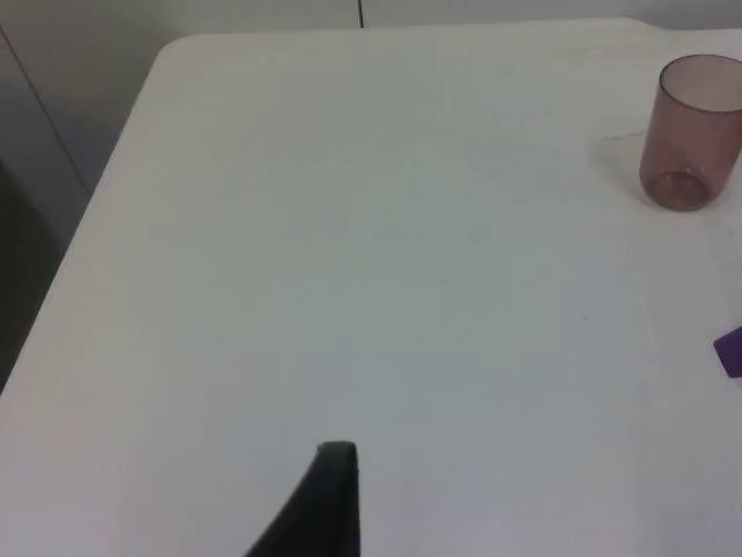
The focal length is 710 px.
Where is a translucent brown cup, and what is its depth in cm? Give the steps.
Position in the image: (695, 135)
Edge pixels: (678, 210), (713, 55)
Span in the image = √((713 - 678)² + (210 - 55)²) = 159 px
Actual span ≈ 11.3 cm
Distance = focal length × actual span / span in the image = 710 × 11.3 / 159 = 50.5 cm
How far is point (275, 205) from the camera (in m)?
0.588
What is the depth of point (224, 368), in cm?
48.2
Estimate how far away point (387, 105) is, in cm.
67.3
